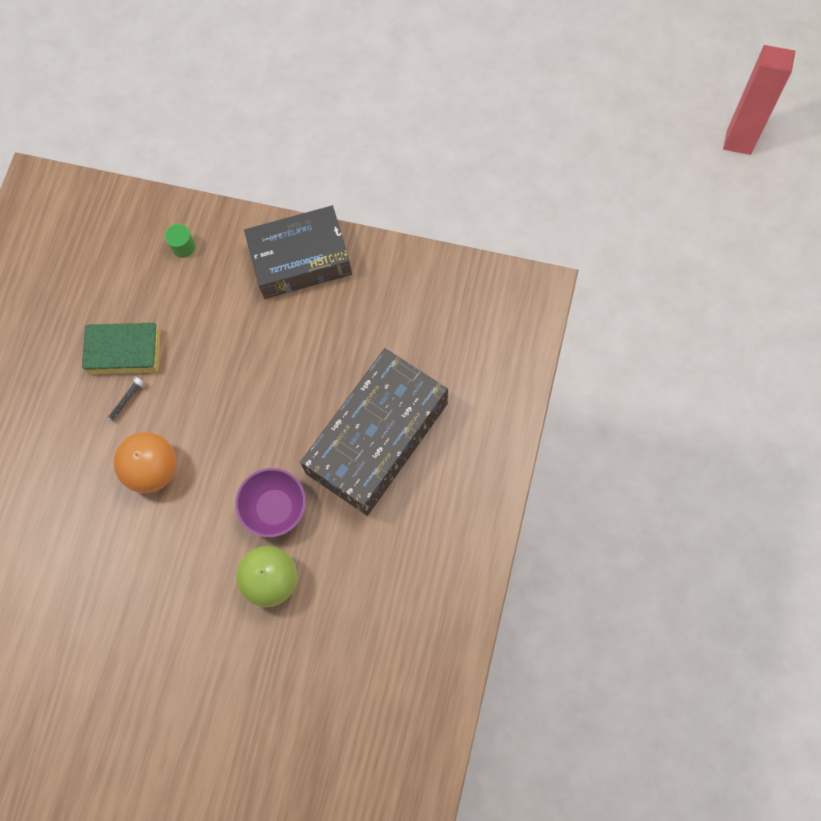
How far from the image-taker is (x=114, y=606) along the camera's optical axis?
131.9cm

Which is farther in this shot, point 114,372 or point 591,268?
point 591,268

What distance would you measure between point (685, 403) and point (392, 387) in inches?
45.01

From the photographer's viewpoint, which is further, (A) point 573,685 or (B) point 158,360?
(A) point 573,685

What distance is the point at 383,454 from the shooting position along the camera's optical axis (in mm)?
1300

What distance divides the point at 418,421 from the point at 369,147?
4.429 ft

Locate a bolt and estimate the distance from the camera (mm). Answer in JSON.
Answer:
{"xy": [126, 396], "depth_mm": 1384}

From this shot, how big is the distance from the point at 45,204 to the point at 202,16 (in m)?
1.326

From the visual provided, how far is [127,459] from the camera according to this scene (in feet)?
4.276

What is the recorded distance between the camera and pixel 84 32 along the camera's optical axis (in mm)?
2632

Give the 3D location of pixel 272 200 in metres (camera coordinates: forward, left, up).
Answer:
(2.479, 0.311, 0.471)

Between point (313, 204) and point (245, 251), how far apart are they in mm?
1051

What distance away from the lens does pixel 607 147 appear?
2485mm

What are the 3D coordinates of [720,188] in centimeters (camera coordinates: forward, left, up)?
(244.3, -68.7, 49.2)

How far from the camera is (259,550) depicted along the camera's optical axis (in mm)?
1277

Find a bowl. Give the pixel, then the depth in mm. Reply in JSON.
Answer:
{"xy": [270, 502], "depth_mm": 1345}

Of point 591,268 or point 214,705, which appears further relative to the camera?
point 591,268

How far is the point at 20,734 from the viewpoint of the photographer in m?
1.279

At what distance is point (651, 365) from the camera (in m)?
2.327
